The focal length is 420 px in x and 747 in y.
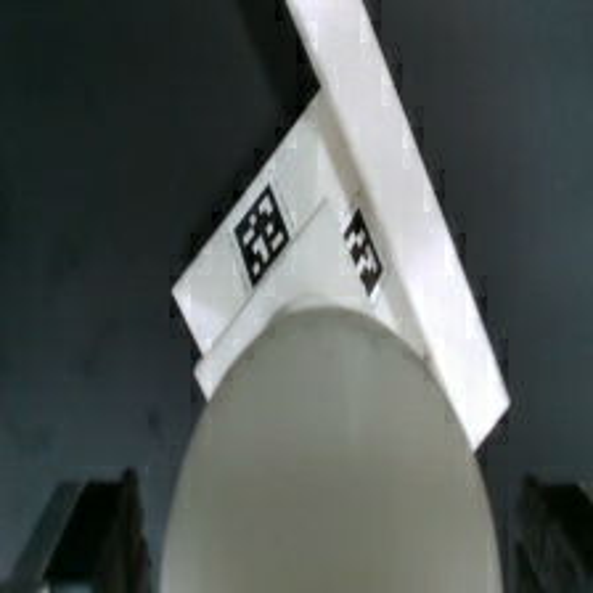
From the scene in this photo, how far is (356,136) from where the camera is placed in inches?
6.35

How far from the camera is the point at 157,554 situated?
0.215 m

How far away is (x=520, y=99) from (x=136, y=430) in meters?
0.203

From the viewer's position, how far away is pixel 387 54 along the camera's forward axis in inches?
7.44

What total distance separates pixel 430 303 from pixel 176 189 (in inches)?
4.58

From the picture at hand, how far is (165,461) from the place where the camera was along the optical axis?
210mm

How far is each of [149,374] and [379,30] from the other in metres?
0.141

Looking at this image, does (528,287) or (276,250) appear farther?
(528,287)

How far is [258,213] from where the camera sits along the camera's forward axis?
7.10 inches

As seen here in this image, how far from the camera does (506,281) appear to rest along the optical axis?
20.4cm

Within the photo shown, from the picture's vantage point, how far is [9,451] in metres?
0.206

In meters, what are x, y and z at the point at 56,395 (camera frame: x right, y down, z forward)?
(-0.118, 0.028, 0.203)

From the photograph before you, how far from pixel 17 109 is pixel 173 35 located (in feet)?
0.238

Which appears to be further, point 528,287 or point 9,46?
point 528,287

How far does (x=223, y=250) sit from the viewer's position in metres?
0.183

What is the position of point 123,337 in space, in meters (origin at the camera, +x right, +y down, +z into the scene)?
(-0.085, 0.012, 0.201)

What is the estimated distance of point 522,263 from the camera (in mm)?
203

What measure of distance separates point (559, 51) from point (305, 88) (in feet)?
0.382

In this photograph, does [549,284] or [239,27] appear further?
[549,284]

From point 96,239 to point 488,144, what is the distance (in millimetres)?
184

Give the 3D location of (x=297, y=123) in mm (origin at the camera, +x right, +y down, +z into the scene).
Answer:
(-1, -41, 181)
